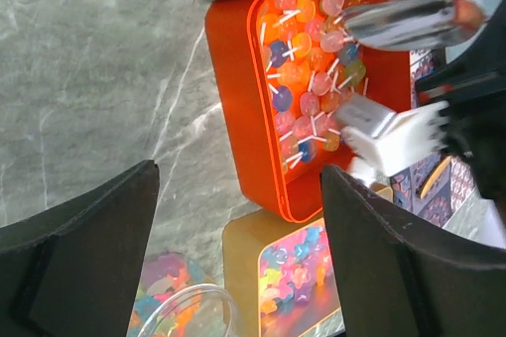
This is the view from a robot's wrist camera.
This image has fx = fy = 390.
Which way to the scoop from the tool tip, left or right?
right
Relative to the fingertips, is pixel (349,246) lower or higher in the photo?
lower
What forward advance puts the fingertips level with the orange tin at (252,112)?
0.108 m
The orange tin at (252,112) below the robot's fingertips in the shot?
no
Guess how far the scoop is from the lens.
0.307 m
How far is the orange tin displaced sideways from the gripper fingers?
right 0.003 m
